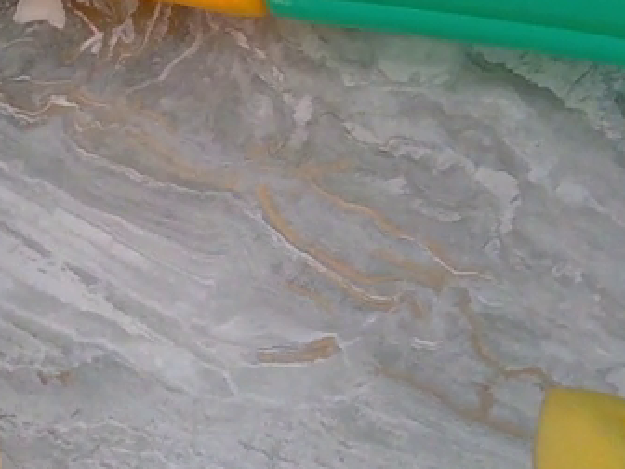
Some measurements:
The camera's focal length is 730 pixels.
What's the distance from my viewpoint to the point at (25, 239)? roughly 9.4 in
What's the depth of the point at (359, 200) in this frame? roughly 8.4 in
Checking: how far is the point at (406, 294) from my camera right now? roughly 8.3 in
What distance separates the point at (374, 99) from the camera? roughly 8.5 in
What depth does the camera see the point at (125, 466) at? roughly 8.9 in
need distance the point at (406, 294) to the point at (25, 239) roughly 5.0 in
